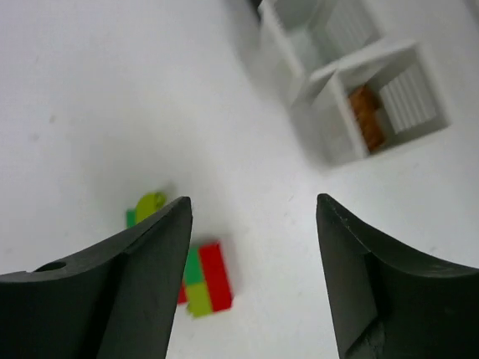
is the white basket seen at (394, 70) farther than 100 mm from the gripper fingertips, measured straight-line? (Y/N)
Y

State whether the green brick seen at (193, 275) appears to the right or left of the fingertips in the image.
Left

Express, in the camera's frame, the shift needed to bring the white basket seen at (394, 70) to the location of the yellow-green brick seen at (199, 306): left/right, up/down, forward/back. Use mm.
Left: 183 mm / down: 223 mm / forward: 6 mm

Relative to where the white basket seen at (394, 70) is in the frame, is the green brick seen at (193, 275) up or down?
Down

